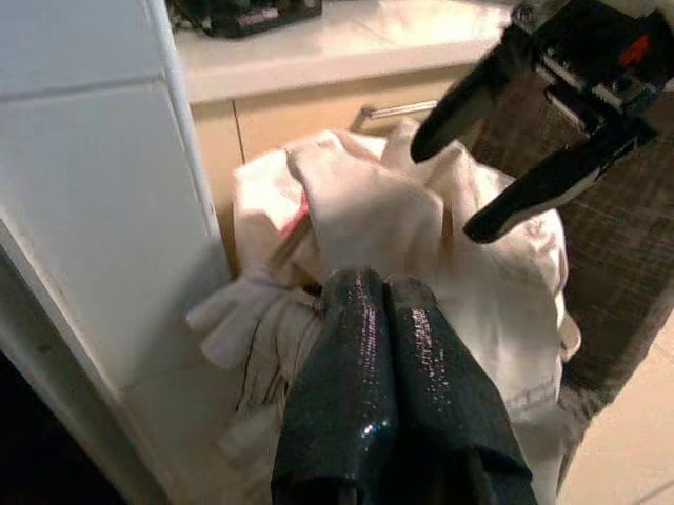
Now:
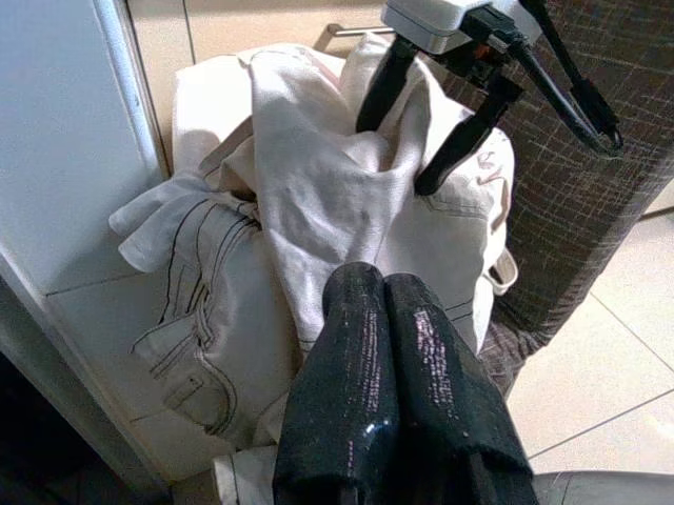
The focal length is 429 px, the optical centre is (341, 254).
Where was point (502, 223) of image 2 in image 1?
[560, 291]
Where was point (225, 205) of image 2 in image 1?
[299, 302]
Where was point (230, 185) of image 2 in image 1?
[299, 281]
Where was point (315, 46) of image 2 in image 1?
[354, 129]
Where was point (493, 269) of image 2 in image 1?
[557, 337]
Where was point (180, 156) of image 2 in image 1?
[246, 251]
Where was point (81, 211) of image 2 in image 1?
[158, 310]
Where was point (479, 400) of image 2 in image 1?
on the gripper
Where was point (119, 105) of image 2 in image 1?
[194, 214]
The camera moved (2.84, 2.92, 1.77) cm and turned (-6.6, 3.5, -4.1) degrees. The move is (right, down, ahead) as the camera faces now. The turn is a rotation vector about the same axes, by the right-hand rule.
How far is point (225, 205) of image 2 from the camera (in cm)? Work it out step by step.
Same point in image 1: (299, 302)
Lens distortion: small
Corrected for the turn = (299, 302) rotated by (6.6, -3.5, 4.1) degrees = (271, 249)
Disparity in x = 271 − 225 = 46 px
Pixels from centre = 271 − 341 = -70 px
Depth = (focal length × move right − pixels from centre × move ahead) / disparity = (429 × 2.84 − (-70) × 1.77) / 46 = (1218.36 − (-123.9)) / 46 = 1342.26 / 46 = 29.2 cm
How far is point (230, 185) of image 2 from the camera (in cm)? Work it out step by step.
Same point in image 1: (299, 281)
Lens distortion: small
Corrected for the turn = (299, 281) rotated by (6.6, -3.5, 4.1) degrees = (272, 228)
Disparity in y = 228 − 185 = 43 px
Pixels from centre = 228 − 254 = -26 px
Depth = (focal length × move down − pixels from centre × move ahead) / disparity = (429 × 2.92 − (-26) × 1.77) / 43 = (1252.68 − (-46.02)) / 43 = 1298.7 / 43 = 30.2 cm
